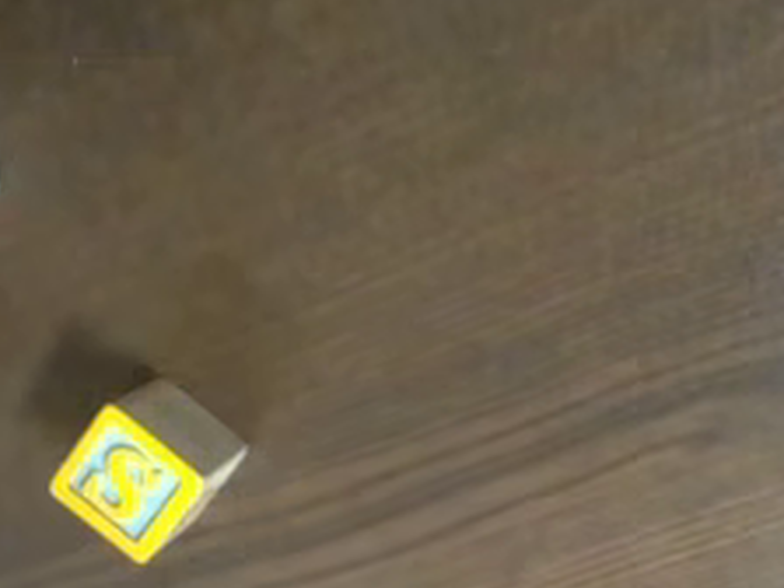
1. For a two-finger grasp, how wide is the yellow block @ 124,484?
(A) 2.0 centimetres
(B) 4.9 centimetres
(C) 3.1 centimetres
C
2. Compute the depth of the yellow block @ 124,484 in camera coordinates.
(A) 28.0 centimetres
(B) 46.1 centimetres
A
